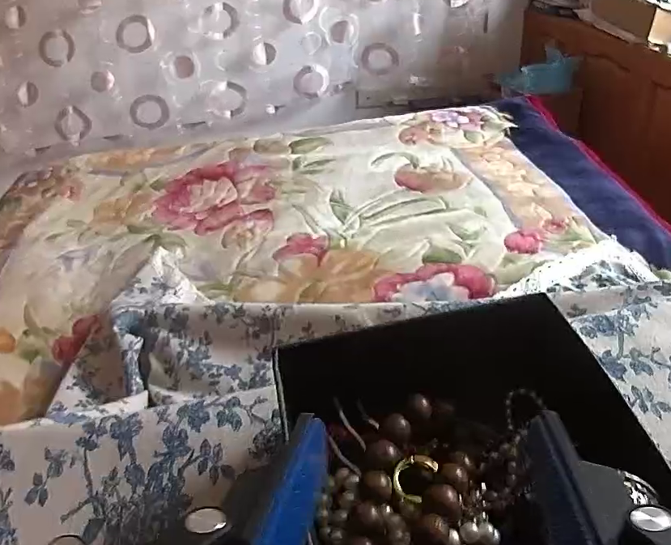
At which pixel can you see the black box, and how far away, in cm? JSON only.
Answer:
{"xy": [430, 340], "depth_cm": 21.4}

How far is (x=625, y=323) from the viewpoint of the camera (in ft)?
0.89

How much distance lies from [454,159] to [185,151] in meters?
0.68

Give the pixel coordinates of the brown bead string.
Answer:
[410,501]

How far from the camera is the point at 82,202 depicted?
1.05 meters

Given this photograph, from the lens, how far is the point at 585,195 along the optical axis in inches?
37.83

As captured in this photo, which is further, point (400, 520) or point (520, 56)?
point (520, 56)

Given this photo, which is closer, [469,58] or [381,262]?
[381,262]

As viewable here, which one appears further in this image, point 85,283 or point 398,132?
point 398,132

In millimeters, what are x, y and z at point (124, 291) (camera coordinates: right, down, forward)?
(-350, 28, 768)

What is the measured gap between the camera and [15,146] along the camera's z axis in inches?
67.92

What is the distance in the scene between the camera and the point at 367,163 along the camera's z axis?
1114 millimetres

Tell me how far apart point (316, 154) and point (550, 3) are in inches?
55.09

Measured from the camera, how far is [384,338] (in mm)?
210

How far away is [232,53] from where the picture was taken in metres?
1.77

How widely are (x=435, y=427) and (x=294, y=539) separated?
5.17 inches

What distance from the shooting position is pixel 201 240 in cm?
91.2

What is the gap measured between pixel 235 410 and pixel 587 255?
2.332ft

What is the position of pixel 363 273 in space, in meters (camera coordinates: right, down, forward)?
(0.043, 0.001, 0.782)
